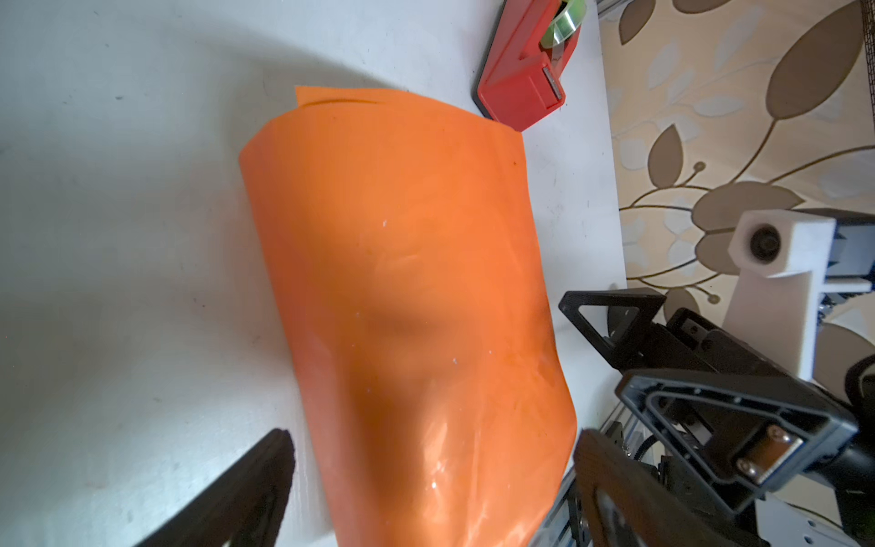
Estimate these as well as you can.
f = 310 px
<question>Report the horizontal and vertical correction that brings the gripper in line with the paper seen at (406, 283).
a: left: 1 cm; up: 3 cm b: left: 1 cm; down: 3 cm</question>
<answer>a</answer>
<question>Determine if the end effector, advanced 6 cm along its pointing direction, would still be short of the paper seen at (406, 283).
a: No b: Yes</question>
<answer>a</answer>
